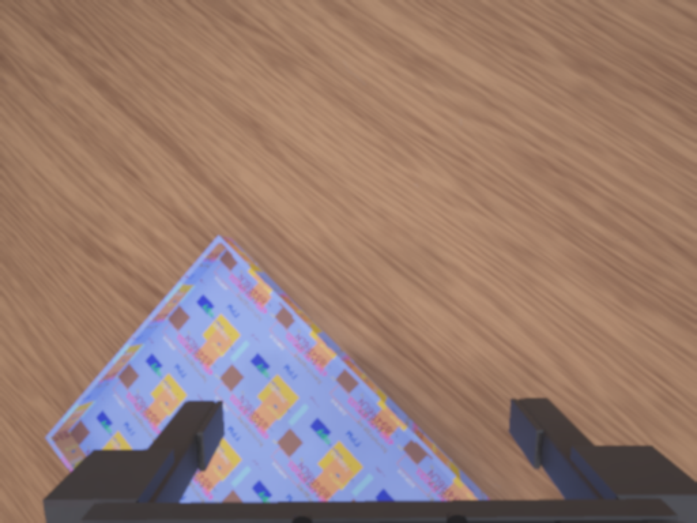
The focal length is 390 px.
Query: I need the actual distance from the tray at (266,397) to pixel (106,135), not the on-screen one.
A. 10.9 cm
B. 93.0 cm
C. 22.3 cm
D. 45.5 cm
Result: C
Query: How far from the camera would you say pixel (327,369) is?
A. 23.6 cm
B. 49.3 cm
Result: A
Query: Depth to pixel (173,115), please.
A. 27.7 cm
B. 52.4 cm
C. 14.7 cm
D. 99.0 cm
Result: A
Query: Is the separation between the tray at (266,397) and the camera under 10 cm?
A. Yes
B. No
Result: B
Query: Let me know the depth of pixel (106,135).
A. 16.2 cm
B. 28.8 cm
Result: B
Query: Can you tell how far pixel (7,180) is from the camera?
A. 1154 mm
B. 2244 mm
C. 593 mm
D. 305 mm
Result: D
